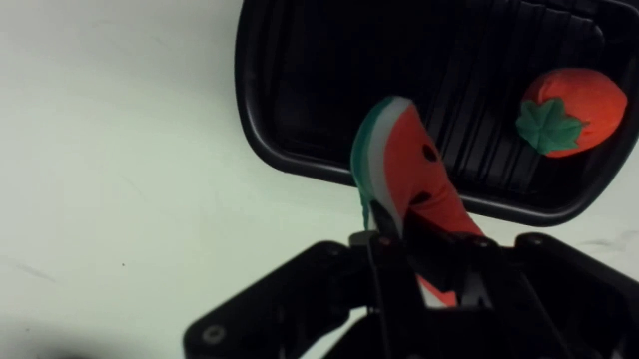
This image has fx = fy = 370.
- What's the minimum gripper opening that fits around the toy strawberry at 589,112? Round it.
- 0.05 metres
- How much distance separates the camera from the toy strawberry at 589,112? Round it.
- 0.21 metres
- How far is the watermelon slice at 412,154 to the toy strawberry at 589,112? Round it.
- 0.12 metres
